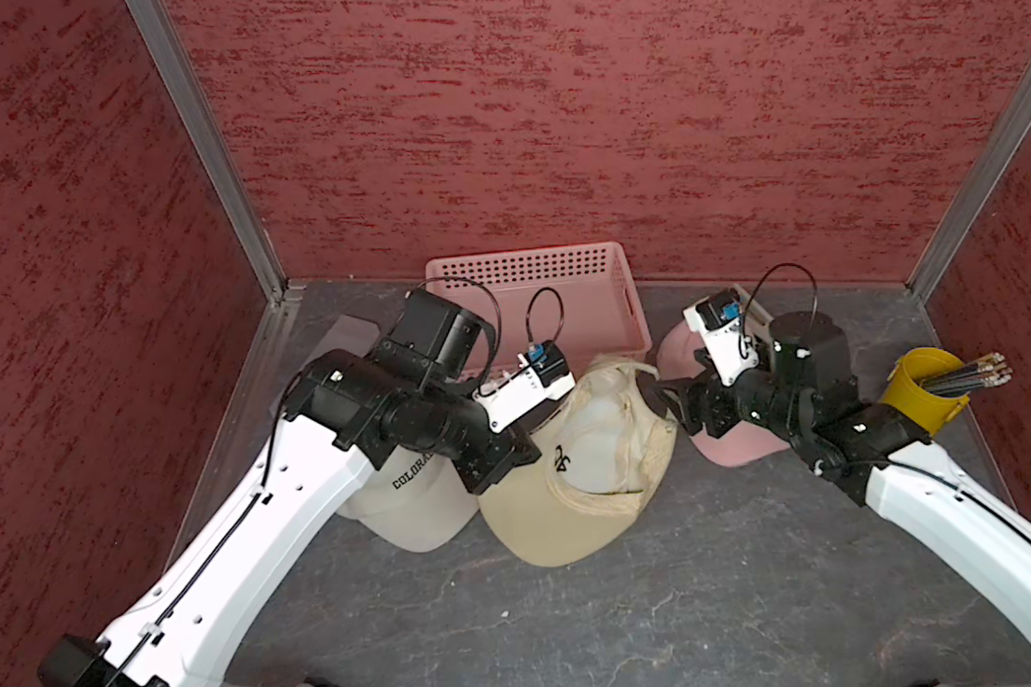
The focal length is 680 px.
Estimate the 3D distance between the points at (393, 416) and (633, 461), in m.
0.422
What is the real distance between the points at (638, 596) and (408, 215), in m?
0.715
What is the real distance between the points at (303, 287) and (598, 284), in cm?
54.5
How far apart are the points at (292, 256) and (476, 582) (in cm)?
69.0
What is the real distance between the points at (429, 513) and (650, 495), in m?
0.322
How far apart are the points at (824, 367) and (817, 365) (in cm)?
0.9
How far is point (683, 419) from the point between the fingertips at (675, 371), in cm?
8.8
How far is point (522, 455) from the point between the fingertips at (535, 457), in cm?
9.7
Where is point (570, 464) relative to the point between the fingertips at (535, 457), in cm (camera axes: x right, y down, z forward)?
3.8, 2.2, 8.9
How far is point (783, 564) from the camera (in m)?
0.911
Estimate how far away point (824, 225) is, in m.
1.176
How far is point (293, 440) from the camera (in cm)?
46.6
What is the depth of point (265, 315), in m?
1.253
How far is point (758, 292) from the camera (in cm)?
65.5
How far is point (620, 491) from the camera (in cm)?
80.9
